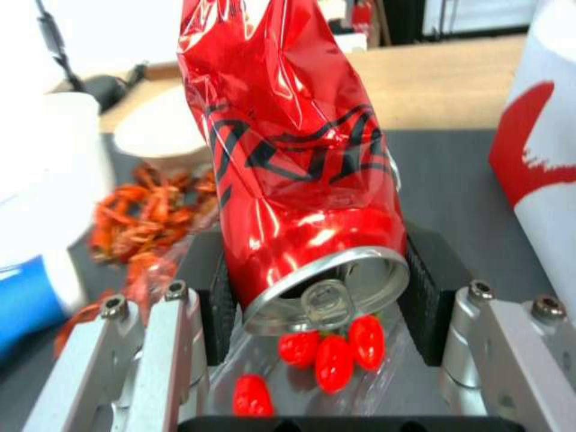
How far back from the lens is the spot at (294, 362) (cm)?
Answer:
22.8
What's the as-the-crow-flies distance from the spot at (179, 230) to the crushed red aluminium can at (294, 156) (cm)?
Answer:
27.6
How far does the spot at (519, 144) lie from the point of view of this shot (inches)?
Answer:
10.6
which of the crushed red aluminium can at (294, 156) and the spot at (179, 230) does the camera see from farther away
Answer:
spot at (179, 230)
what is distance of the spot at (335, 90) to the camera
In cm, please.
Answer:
10.4
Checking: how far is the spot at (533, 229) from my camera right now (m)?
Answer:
0.249
